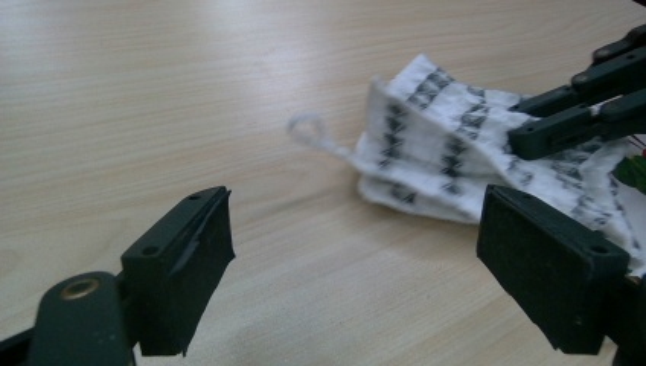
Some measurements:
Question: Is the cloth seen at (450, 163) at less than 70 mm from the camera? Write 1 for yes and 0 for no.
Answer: 0

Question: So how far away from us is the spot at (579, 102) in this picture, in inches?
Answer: That's 7.3 in.

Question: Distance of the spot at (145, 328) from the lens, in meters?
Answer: It's about 0.066 m away.

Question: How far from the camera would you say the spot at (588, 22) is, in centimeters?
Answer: Somewhere near 41.6 cm.

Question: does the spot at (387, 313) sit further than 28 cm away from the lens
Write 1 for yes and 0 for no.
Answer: 0

